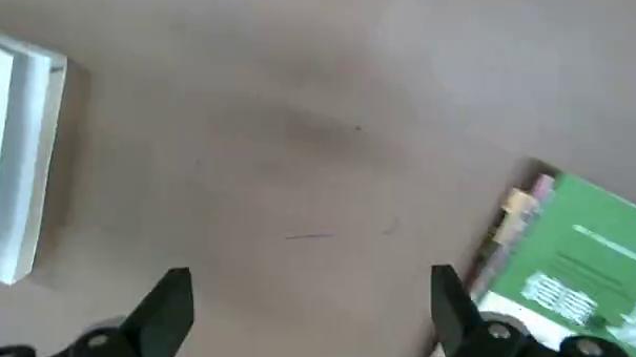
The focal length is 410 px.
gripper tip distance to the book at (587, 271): 27cm.
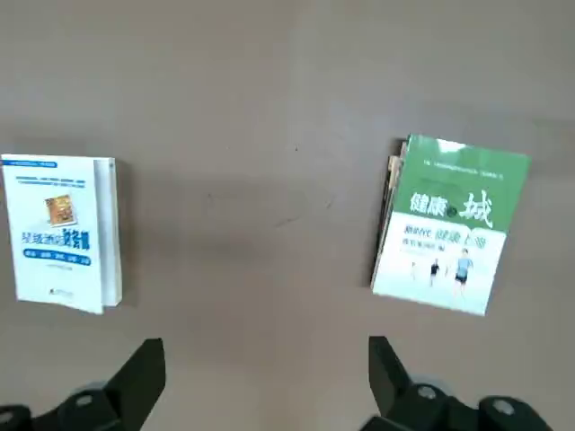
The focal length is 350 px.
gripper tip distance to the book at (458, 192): 43cm.
